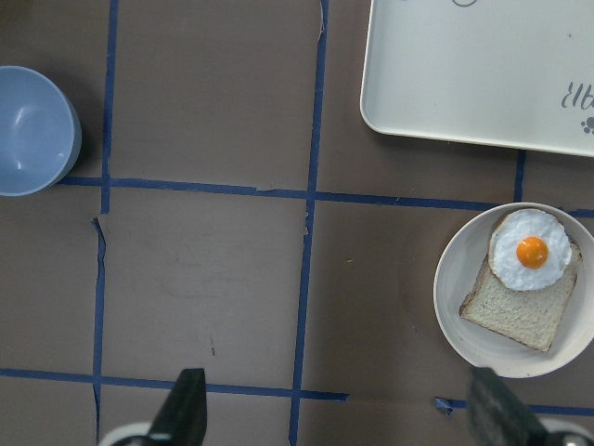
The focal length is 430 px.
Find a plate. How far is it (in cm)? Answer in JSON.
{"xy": [484, 347], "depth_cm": 50.2}
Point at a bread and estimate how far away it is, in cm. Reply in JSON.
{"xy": [526, 316], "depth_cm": 49.0}
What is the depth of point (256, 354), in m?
0.52
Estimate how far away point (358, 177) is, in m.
0.50
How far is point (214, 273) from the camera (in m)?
0.51
